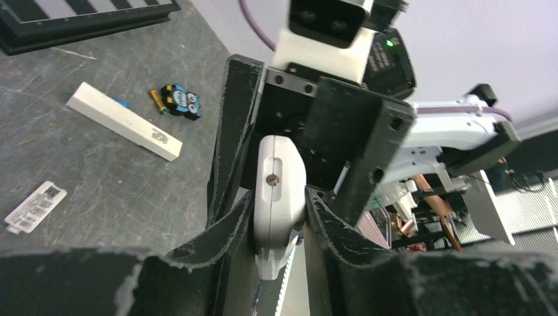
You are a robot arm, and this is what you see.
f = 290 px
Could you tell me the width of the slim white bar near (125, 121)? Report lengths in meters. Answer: 0.036 m, roughly.
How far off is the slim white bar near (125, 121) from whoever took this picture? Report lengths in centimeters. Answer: It's about 38.1 cm away.
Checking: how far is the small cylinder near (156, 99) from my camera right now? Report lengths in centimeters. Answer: Estimated at 46.2 cm.
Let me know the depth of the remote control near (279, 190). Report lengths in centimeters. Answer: Estimated at 11.1 cm.
